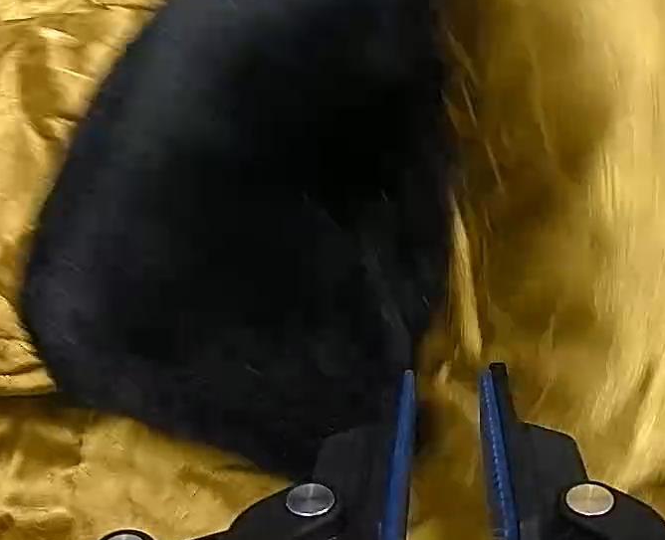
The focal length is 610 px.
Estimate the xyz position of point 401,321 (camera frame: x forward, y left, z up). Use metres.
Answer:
(0.162, -0.018, -0.014)

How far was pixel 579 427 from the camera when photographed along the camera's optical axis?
122mm

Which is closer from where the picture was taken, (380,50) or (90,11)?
(380,50)

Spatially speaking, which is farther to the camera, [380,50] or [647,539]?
[380,50]

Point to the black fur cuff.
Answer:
(257,198)

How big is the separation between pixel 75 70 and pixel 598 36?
0.22 metres

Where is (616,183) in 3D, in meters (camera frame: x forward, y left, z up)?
(0.119, -0.060, 0.018)

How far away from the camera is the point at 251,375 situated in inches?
6.69

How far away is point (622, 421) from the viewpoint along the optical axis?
11.9 cm

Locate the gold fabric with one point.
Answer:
(546,138)

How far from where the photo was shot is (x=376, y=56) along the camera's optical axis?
0.514 ft

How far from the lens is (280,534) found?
7.1 cm

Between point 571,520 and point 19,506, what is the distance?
237mm

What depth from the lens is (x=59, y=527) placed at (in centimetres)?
21.6

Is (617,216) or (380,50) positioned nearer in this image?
(617,216)

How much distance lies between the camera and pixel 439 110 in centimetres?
15.9

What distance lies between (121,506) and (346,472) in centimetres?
16.8

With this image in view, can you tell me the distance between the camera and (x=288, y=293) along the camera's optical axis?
0.550 feet
